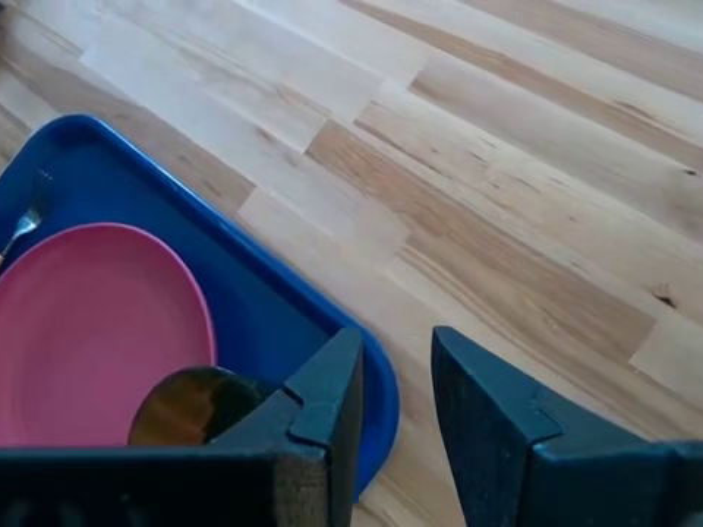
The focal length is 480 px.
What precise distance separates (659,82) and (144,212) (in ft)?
1.413

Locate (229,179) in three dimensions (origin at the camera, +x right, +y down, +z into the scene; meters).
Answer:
(-0.108, -0.075, 0.423)

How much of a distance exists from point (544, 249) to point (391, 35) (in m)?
0.223

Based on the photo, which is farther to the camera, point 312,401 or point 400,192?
point 400,192

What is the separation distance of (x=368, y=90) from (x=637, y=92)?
202 mm

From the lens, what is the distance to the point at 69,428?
16.07 inches

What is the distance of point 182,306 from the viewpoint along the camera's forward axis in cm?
39.3

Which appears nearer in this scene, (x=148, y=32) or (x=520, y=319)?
(x=520, y=319)

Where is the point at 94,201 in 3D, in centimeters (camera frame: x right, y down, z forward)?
(-24.9, -6.0, 46.2)

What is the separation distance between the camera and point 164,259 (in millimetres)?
388

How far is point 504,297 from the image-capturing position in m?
0.330

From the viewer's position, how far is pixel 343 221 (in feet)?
1.247

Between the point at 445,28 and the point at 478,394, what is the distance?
1.269 ft

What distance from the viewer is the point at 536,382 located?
75mm

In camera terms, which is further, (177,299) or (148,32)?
(148,32)

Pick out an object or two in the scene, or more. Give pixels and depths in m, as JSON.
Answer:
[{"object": "tray", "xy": [158, 192], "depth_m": 0.439}]

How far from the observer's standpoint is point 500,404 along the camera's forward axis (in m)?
0.069

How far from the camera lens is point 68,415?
0.412m
